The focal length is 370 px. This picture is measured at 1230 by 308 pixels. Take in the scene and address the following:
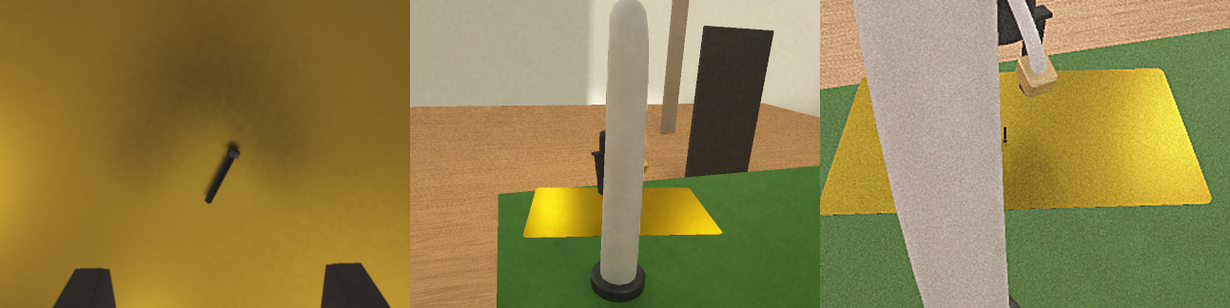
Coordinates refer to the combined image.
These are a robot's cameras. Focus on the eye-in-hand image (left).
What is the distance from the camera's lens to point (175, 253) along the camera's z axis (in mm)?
159

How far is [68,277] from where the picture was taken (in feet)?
0.540

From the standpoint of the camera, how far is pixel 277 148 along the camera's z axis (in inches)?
5.46

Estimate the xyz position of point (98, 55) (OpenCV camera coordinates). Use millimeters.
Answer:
(-36, -33, 125)

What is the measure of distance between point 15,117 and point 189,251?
86mm

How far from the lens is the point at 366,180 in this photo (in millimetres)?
144

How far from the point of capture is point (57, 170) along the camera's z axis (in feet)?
0.468

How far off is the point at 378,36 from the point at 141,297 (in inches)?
5.63

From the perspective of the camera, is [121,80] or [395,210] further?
[395,210]

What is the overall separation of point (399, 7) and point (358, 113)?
0.118 feet

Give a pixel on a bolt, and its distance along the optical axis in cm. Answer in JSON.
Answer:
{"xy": [222, 173], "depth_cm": 13.9}

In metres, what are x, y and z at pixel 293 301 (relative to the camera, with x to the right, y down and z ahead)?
(0.041, 0.068, 0.170)

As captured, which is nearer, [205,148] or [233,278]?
[205,148]

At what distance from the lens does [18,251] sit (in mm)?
159

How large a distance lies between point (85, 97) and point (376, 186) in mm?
115

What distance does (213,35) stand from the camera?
122mm

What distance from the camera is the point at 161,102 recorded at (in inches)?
5.17
